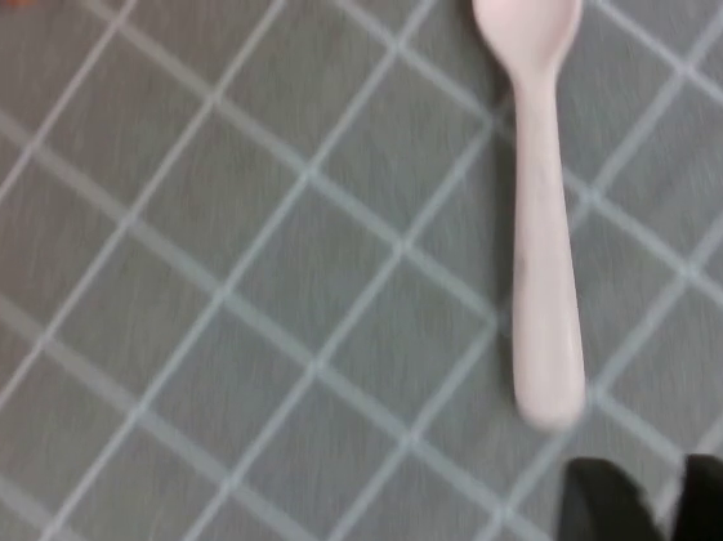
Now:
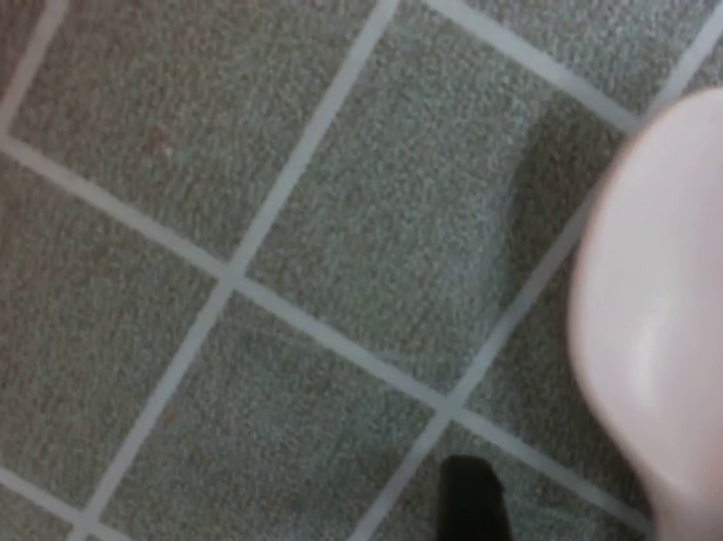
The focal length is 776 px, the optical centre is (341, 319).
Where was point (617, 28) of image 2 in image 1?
out of view
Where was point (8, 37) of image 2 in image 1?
out of view
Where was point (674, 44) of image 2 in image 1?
out of view
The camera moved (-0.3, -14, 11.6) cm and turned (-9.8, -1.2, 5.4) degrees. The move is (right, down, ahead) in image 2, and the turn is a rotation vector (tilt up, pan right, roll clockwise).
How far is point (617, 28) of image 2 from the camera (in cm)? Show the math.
Same point in image 1: out of view, so can't triangulate
Depth ≈ 12.1 cm
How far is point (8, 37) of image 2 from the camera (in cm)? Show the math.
Same point in image 1: out of view, so can't triangulate
Depth ≈ 12.7 cm
